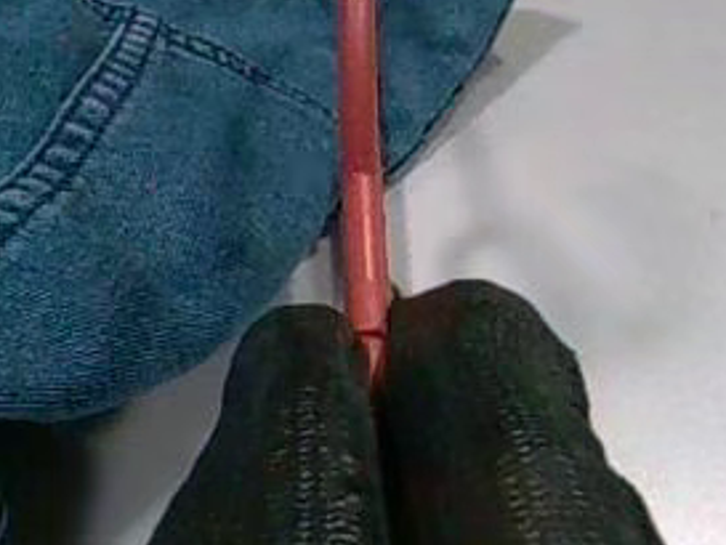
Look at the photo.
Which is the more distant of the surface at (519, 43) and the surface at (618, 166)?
the surface at (519, 43)
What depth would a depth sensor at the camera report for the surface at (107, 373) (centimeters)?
approximately 16.7 centimetres
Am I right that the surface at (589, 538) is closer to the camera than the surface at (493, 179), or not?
yes
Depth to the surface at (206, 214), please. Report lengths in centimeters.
approximately 20.5 centimetres
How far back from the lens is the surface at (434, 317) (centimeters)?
approximately 9.1 centimetres
